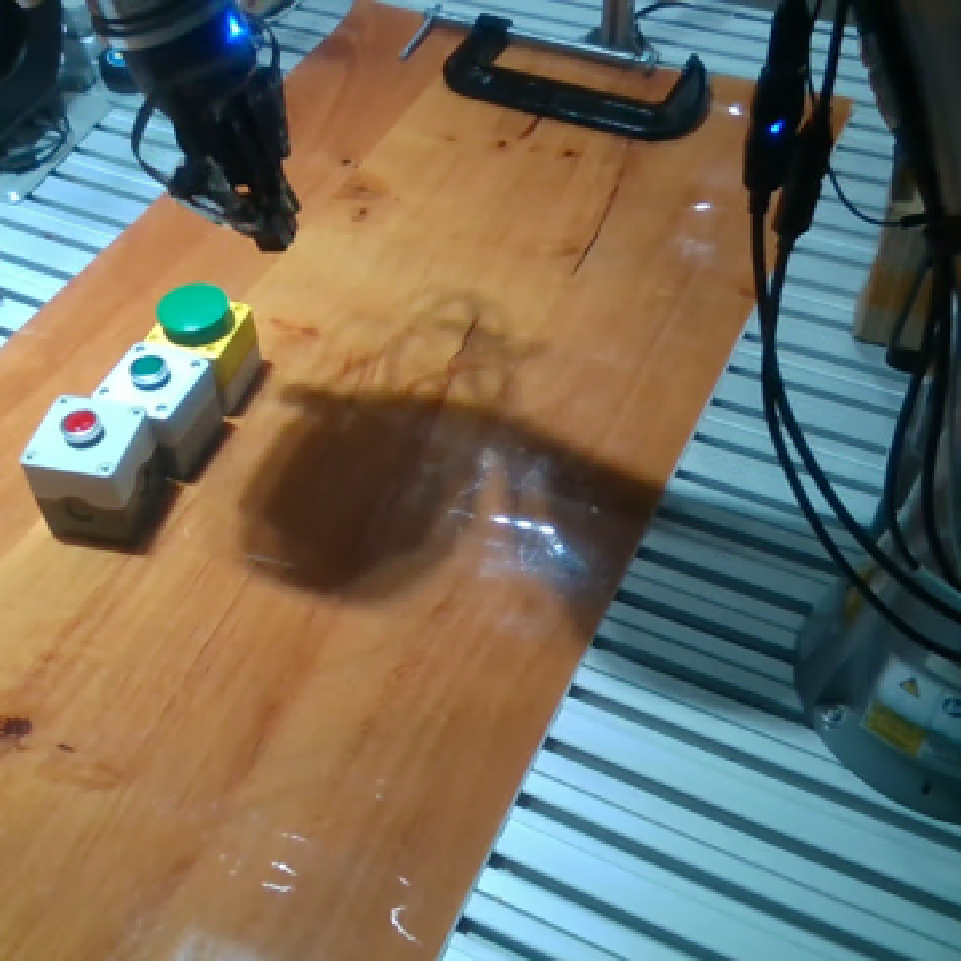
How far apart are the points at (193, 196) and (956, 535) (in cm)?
48.6
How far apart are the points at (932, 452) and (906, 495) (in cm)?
2.8
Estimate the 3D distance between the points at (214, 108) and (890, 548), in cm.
48.2
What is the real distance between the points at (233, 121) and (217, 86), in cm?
3.3
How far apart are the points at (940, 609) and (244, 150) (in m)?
0.497
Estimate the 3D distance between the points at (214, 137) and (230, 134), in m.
0.012
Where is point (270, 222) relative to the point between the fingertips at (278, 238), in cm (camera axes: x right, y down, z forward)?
-0.2, -0.5, -2.8
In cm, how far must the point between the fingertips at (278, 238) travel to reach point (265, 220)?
3.1
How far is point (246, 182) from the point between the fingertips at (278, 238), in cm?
6.6
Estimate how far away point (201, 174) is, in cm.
75.5
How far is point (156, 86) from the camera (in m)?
0.726
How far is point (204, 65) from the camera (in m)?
0.714
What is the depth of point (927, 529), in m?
0.687
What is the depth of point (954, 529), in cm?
67.6
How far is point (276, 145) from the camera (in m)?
0.822
